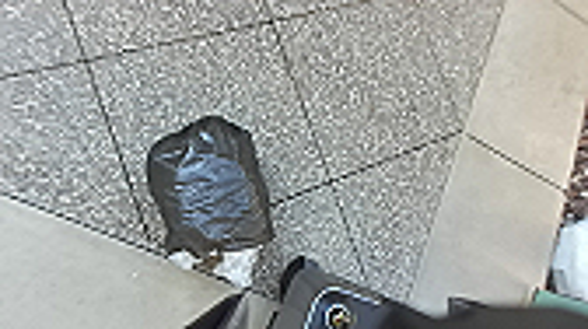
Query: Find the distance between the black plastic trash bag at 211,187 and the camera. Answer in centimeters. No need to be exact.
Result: 70
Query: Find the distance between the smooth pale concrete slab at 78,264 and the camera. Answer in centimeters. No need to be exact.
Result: 82
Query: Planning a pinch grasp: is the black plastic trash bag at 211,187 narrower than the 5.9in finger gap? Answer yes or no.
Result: no
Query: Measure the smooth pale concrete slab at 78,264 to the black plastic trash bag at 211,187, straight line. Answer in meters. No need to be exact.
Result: 0.45
